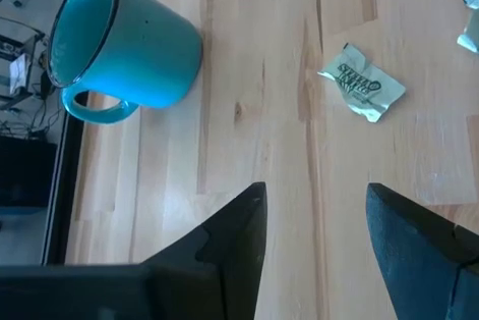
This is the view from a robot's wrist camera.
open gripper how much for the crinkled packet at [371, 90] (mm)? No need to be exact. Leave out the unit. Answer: 30
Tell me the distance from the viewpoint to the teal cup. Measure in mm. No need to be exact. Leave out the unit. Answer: 258
